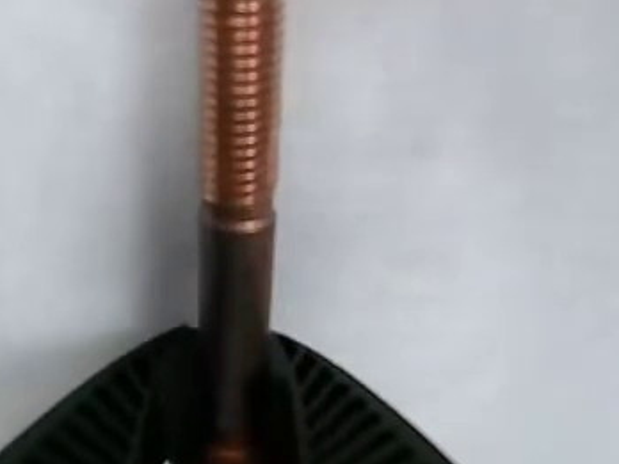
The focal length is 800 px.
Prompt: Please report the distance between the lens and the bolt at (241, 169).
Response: around 10.2 cm

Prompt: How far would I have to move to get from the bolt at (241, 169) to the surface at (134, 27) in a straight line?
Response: around 2.4 cm

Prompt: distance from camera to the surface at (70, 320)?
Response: around 12.5 cm

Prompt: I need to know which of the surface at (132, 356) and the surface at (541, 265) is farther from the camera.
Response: the surface at (541, 265)

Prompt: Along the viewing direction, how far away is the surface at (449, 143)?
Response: around 13.0 cm

